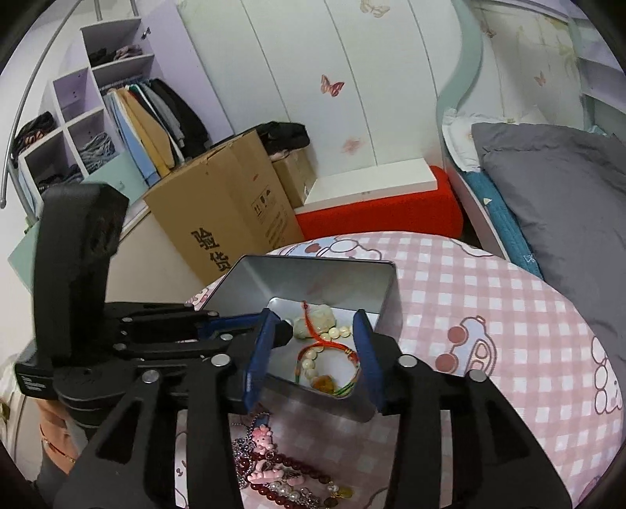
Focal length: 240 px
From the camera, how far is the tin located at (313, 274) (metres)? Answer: Maybe 0.196 metres.
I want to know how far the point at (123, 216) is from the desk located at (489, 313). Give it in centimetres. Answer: They're about 27.7 centimetres apart.
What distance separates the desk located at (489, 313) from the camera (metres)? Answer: 0.156 metres, roughly.
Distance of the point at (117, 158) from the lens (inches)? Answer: Around 29.3 inches.
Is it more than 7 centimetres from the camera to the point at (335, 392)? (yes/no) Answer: yes
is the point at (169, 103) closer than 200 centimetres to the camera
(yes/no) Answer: yes
